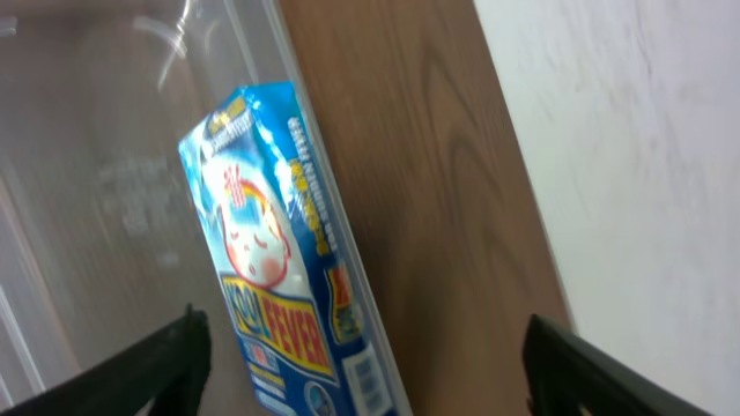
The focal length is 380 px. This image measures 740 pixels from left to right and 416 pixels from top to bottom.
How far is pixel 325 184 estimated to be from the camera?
0.17 meters

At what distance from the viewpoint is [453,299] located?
0.36 m

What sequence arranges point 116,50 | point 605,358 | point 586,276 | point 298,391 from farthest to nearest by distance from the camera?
point 586,276 > point 116,50 > point 298,391 > point 605,358

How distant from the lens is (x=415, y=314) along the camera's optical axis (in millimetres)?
330

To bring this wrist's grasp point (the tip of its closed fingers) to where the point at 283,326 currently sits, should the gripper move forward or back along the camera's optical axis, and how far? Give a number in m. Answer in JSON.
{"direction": "forward", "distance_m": 0.084}

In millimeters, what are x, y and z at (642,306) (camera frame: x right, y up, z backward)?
(297, -108, -400)

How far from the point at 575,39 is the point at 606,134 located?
9.7 centimetres

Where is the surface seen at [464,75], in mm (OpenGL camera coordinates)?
(104, 139, -397)

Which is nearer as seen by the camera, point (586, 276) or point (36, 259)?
point (36, 259)

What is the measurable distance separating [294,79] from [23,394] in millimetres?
240

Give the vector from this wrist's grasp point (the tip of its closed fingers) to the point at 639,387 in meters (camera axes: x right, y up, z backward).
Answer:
(0.045, 0.005, 0.034)

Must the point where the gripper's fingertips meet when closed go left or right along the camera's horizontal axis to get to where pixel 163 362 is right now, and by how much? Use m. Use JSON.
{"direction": "left", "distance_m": 0.040}

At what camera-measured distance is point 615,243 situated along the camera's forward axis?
39.7 cm

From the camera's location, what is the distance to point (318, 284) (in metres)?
0.16

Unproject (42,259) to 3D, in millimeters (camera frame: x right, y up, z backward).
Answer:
(-165, -27, -189)

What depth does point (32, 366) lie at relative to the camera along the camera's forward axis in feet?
0.60

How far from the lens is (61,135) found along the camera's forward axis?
0.651 ft

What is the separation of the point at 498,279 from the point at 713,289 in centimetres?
19.0

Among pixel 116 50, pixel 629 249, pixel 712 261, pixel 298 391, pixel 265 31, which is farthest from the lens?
pixel 629 249

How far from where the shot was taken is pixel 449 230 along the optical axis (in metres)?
0.36

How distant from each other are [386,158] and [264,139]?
182 mm

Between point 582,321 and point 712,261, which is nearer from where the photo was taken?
point 712,261

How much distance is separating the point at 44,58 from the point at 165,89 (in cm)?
5.8

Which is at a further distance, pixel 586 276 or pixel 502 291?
pixel 586 276

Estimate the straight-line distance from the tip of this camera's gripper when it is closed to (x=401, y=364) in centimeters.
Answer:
24.4

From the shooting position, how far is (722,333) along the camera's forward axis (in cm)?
35.4

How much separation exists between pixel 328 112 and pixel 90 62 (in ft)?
0.50
